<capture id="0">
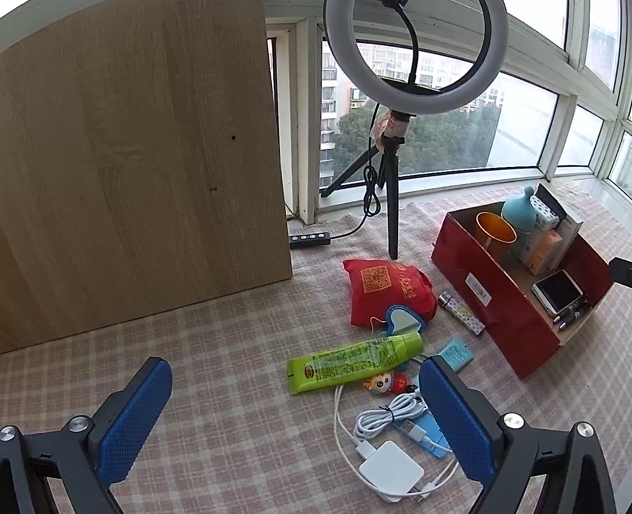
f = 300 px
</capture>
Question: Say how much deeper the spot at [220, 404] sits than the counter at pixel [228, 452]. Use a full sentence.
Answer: The spot at [220, 404] sits deeper in the scene than the counter at pixel [228, 452], by 3.9 cm.

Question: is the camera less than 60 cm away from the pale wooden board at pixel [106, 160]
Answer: yes

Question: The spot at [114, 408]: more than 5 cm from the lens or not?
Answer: yes

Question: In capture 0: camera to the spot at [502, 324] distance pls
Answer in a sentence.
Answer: The distance from the camera to the spot at [502, 324] comes out to 33.7 cm.

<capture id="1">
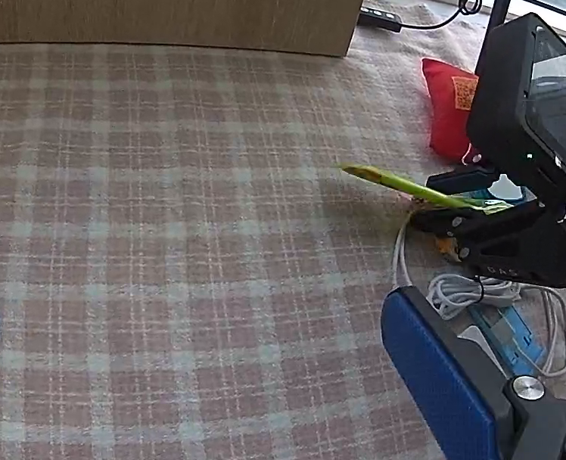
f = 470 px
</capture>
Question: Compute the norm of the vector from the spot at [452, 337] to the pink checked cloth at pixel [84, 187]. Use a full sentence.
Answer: The distance from the spot at [452, 337] to the pink checked cloth at pixel [84, 187] is 24.0 cm.

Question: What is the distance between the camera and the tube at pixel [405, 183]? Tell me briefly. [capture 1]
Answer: The depth of the tube at pixel [405, 183] is 31.0 cm.

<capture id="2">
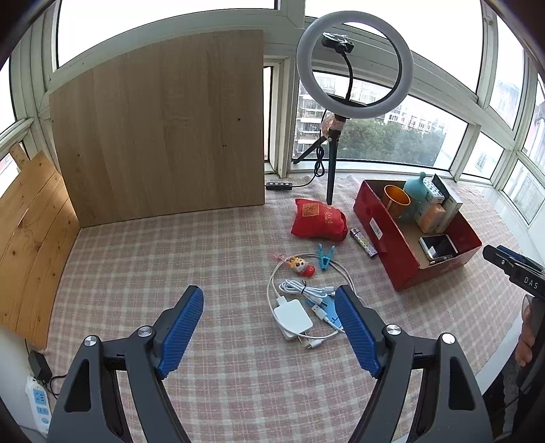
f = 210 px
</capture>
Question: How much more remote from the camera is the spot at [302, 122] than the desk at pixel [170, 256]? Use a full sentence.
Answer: The front-to-back separation from the desk at pixel [170, 256] back to the spot at [302, 122] is 13.3 cm.

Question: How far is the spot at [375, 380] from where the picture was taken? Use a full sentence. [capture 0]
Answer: The range from the camera to the spot at [375, 380] is 30.2 cm.

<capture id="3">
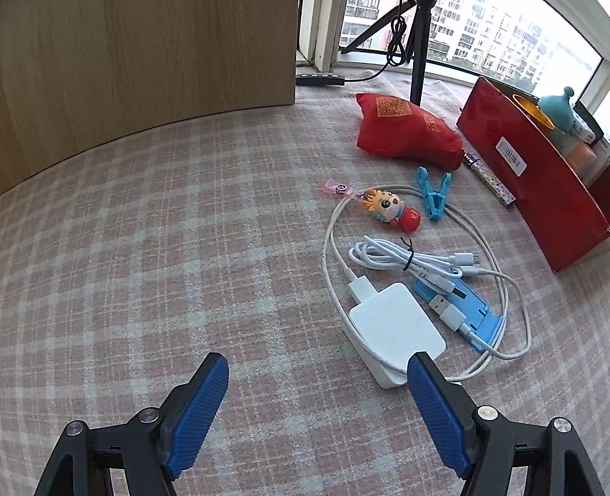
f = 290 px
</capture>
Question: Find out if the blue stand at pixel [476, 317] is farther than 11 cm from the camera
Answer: yes

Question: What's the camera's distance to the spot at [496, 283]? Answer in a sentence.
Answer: The distance from the camera to the spot at [496, 283] comes out to 20.8 cm.

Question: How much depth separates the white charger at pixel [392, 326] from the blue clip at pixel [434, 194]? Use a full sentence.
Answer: The offset in depth of the blue clip at pixel [434, 194] relative to the white charger at pixel [392, 326] is 7.5 cm.

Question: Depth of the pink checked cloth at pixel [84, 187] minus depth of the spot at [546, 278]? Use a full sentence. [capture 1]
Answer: The camera's distance to the pink checked cloth at pixel [84, 187] is greater than its distance to the spot at [546, 278] by 5.5 cm.

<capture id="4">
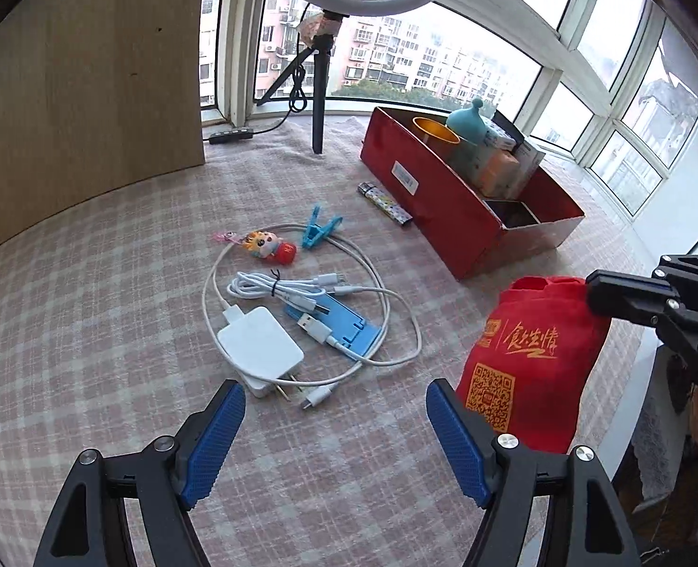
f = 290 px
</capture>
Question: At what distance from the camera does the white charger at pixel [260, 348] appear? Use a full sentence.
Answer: Seen from the camera, the white charger at pixel [260, 348] lies at a depth of 19.6 cm.

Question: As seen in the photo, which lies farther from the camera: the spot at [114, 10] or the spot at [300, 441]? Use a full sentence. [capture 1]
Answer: Of the spot at [114, 10] and the spot at [300, 441], the one with the larger depth is the spot at [114, 10].

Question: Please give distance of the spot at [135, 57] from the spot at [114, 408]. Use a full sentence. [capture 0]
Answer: The spot at [135, 57] and the spot at [114, 408] are 32.1 cm apart.

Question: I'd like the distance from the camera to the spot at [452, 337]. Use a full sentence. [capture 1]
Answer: The spot at [452, 337] appears at a camera distance of 9.4 cm.

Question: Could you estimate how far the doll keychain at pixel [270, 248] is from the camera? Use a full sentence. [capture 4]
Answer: The range from the camera to the doll keychain at pixel [270, 248] is 26.0 cm.

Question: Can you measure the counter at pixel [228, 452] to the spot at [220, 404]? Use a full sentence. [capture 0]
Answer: Between the counter at pixel [228, 452] and the spot at [220, 404], the distance is 5.6 cm.

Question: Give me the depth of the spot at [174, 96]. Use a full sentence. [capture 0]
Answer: The spot at [174, 96] has a depth from the camera of 25.7 cm.

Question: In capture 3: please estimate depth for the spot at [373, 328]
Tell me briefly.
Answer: The spot at [373, 328] sits 15.8 cm from the camera.

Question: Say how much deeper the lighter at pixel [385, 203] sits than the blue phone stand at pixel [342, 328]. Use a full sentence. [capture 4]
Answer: The distance from the camera to the lighter at pixel [385, 203] exceeds that to the blue phone stand at pixel [342, 328] by 10.7 cm.

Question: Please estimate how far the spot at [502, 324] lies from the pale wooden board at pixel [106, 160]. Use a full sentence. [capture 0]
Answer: The Euclidean distance from the spot at [502, 324] to the pale wooden board at pixel [106, 160] measures 52.2 cm.

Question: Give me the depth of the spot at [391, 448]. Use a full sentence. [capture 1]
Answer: Seen from the camera, the spot at [391, 448] lies at a depth of 25.2 cm.

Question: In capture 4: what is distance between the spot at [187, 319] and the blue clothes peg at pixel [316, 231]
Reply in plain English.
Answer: Straight-line distance, the spot at [187, 319] to the blue clothes peg at pixel [316, 231]: 15.1 cm.

